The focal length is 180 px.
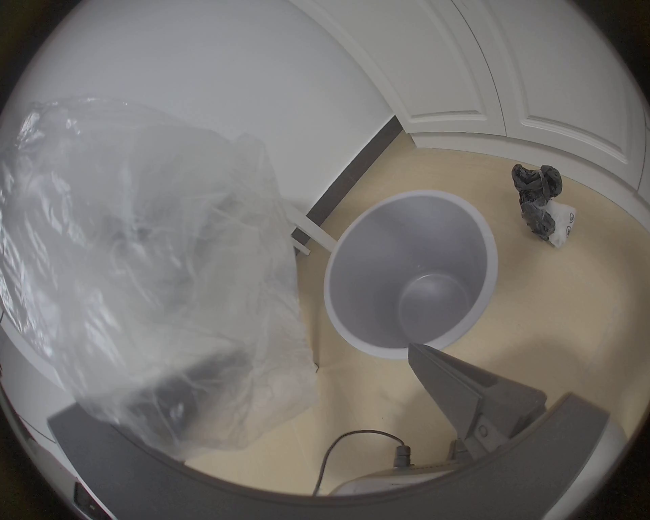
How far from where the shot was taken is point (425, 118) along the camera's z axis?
442 millimetres

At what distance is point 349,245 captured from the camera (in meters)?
0.298

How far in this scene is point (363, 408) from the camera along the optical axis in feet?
1.109

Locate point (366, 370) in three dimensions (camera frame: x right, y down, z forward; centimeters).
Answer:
(10.5, 27.0, 38.8)

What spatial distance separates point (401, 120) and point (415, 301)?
0.659 m

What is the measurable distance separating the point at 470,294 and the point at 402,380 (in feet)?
0.758

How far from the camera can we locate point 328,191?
80.1 centimetres

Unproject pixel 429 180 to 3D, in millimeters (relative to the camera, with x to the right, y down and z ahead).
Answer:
(361, -279, 512)

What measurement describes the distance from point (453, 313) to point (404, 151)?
72.4cm

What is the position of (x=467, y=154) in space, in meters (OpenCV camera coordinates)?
(0.489, -0.367, 0.433)

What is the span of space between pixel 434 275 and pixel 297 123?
0.742m

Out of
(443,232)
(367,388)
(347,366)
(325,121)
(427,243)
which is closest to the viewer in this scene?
(443,232)

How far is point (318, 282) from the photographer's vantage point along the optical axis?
2.216 feet

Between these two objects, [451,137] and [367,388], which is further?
[451,137]

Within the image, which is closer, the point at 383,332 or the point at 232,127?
the point at 383,332

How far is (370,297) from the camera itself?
1.097ft

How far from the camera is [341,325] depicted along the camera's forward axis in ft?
0.715

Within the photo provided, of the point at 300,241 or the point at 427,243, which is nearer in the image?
the point at 427,243

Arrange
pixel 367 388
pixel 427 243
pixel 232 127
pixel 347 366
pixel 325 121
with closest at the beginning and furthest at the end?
pixel 427 243 < pixel 367 388 < pixel 347 366 < pixel 232 127 < pixel 325 121

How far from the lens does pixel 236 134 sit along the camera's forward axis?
0.536 m

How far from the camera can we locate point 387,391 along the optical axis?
328mm

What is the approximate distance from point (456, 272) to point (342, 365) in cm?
37.0

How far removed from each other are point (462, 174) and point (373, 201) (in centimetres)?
34.0
